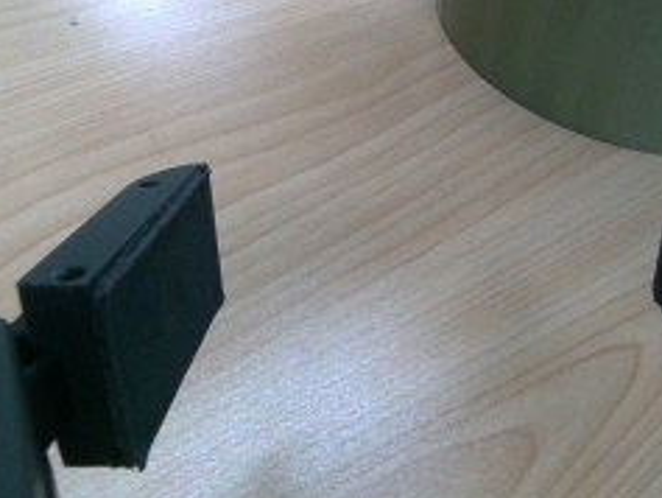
Q: Is the spot at 532,426 more distant from the camera than 30 cm?
A: No
Q: Is the spot at 403,250 more distant from the camera than 37 cm?
A: No
Q: Is the spot at 400,152 more distant from the camera than 10 cm?
A: Yes
Q: Is the spot at 222,141 more distant from the camera than 37 cm?
A: No
Q: Is the spot at 476,18 more distant from the camera than 30 cm?
A: No
Q: Is the spot at 146,15 more distant from the camera than 14 cm?
A: Yes
